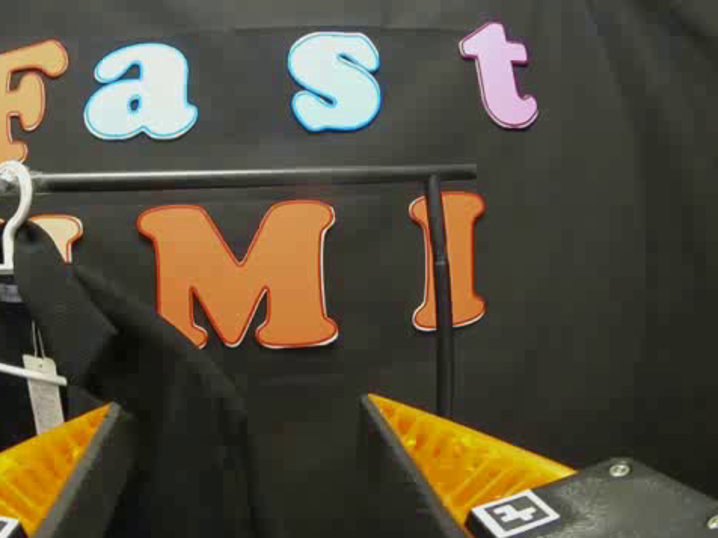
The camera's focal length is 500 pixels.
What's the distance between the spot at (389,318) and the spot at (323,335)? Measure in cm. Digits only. 14.3
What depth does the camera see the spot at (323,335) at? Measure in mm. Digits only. 951
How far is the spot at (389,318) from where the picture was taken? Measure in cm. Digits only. 99.7
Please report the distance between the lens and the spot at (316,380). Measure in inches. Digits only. 37.6
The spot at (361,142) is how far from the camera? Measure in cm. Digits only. 101.8
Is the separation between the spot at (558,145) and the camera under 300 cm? yes
